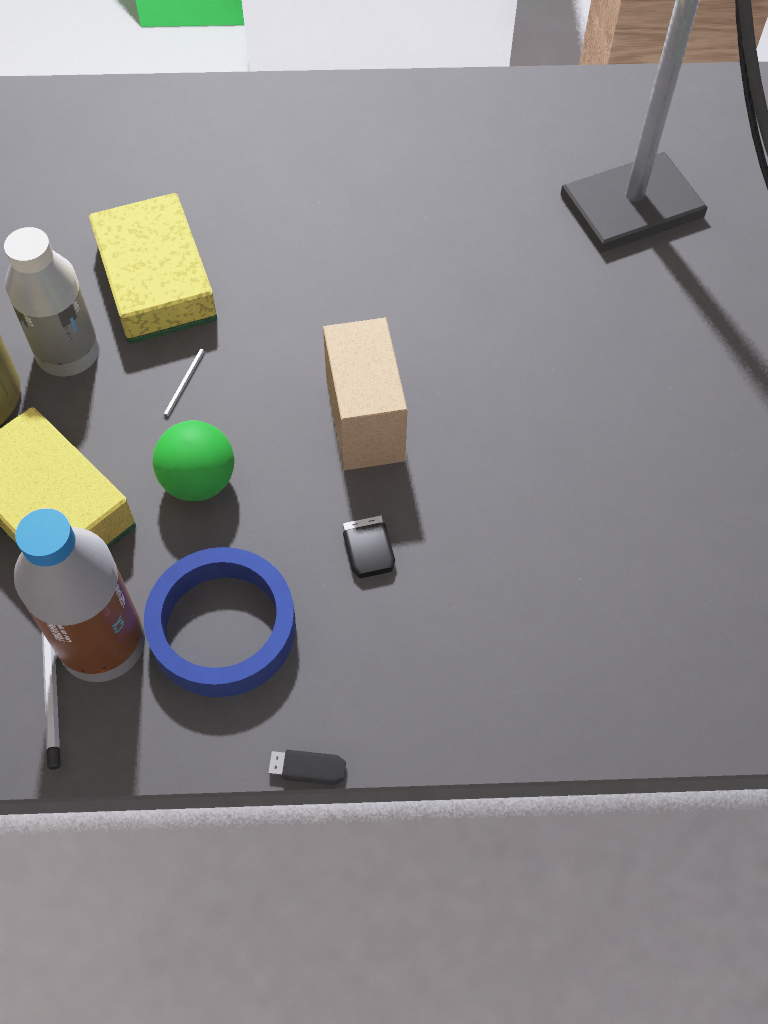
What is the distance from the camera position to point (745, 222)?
0.959 metres

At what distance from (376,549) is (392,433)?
0.082 meters

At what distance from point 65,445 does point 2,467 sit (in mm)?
45

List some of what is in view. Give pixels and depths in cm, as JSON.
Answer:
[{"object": "box", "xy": [365, 393], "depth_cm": 79.0}, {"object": "plug", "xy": [368, 547], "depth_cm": 79.7}]

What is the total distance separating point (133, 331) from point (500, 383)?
0.932 ft

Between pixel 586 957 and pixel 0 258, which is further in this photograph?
pixel 586 957

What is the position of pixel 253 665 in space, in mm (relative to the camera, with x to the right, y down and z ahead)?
(-84, 99, 740)

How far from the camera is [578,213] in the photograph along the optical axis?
3.119 feet

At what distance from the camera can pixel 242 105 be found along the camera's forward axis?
1.023 meters

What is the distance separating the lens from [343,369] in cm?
80.0

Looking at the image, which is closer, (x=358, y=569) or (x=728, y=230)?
(x=358, y=569)

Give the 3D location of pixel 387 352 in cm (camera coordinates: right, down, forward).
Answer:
(0.2, -11.2, 80.7)

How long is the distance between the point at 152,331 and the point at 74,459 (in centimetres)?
14.4

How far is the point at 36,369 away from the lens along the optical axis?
881mm

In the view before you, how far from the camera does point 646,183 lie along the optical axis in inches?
36.76

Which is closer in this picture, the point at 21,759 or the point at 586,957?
the point at 21,759

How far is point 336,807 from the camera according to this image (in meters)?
1.530

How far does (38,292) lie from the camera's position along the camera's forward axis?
2.625ft
